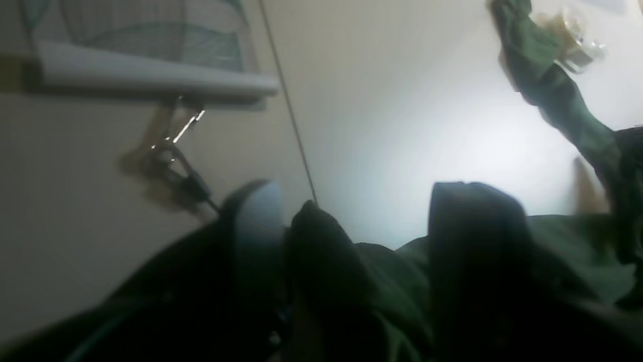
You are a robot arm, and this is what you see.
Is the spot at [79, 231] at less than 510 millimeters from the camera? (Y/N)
Y

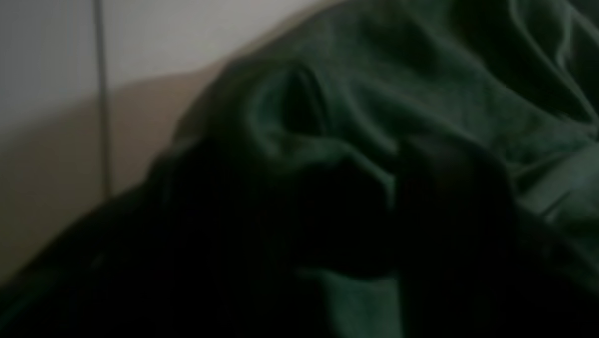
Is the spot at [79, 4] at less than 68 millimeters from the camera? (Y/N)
N

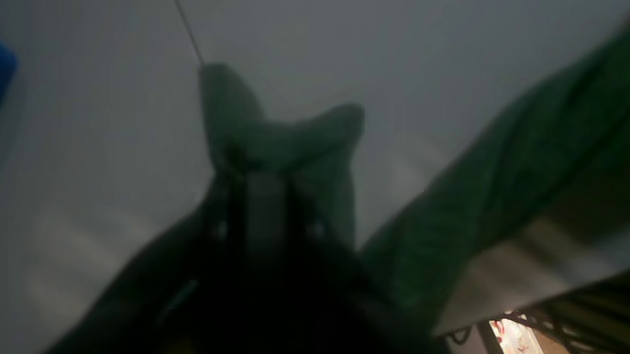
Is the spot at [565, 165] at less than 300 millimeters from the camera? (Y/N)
Y

